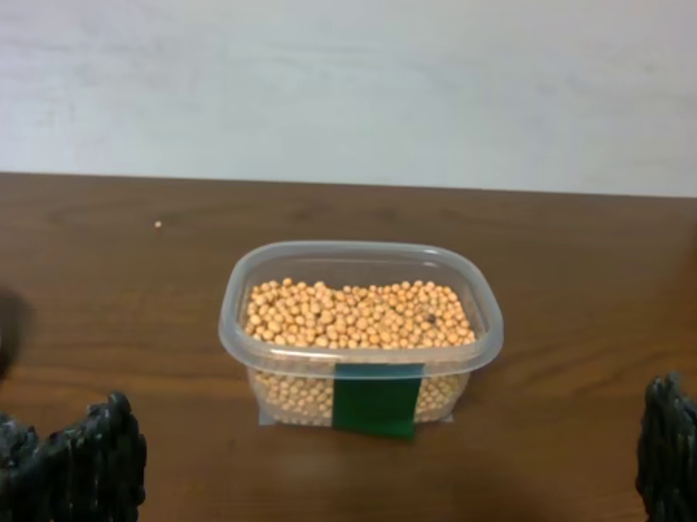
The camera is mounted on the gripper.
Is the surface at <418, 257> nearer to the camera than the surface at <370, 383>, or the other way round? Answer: surface at <370, 383>
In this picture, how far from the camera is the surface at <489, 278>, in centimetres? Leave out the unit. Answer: 44.8
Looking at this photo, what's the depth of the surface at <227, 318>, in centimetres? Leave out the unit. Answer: 26.7
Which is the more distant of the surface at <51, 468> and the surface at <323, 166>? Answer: surface at <323, 166>
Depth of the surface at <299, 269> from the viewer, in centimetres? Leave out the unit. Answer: 33.4
